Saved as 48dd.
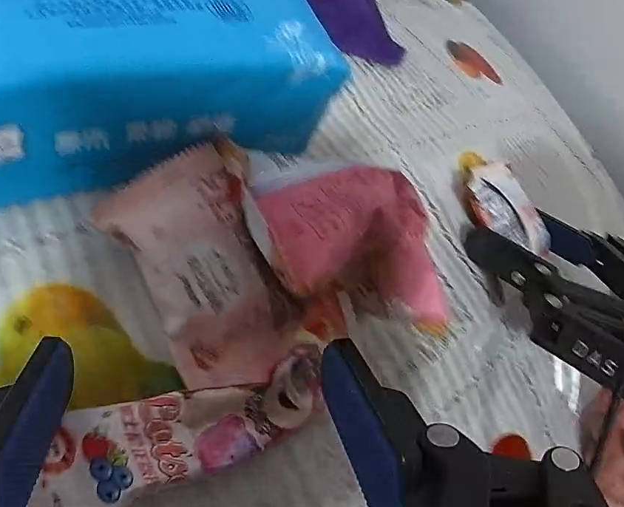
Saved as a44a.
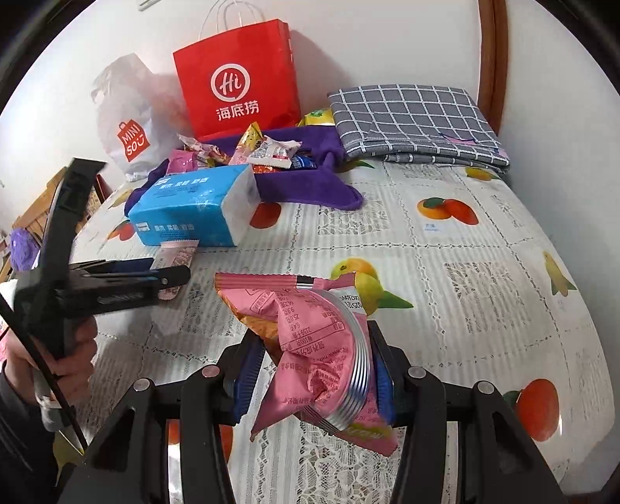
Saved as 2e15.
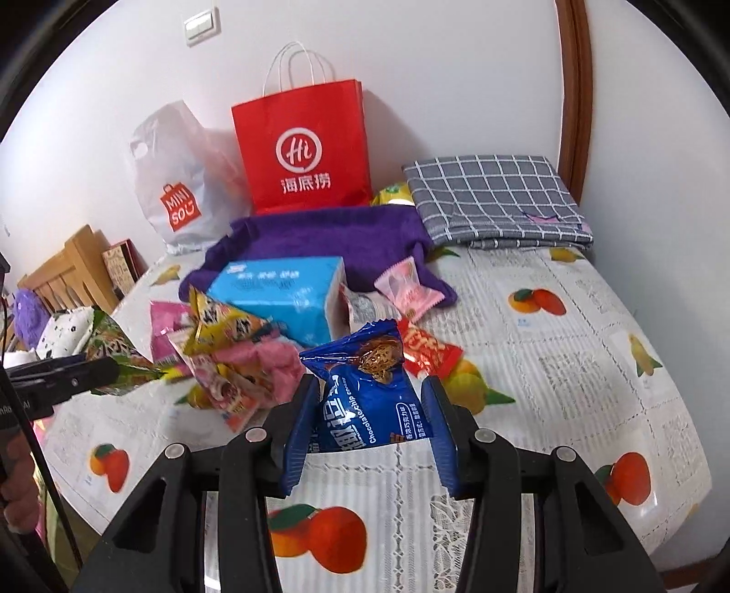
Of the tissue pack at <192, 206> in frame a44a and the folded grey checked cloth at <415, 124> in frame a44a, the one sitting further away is the folded grey checked cloth.
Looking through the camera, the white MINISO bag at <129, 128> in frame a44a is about thirty-nine centimetres away.
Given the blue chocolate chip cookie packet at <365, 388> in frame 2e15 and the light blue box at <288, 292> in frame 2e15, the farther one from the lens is the light blue box.
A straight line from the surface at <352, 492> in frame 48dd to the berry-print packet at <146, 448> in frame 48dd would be eight centimetres long.
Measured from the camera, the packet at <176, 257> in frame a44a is twenty-three centimetres away.
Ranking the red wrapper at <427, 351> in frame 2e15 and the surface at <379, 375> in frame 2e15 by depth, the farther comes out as the red wrapper at <427, 351> in frame 2e15.
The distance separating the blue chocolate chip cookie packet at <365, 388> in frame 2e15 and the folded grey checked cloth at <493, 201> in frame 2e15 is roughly forty-eight centimetres.
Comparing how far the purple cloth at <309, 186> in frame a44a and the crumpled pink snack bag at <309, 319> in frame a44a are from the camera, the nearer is the crumpled pink snack bag.
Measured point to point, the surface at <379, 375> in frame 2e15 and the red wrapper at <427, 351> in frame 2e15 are fourteen centimetres apart.
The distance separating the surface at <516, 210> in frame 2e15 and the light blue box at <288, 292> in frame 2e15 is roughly forty-two centimetres.
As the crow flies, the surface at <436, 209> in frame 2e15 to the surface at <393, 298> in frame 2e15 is twenty centimetres.
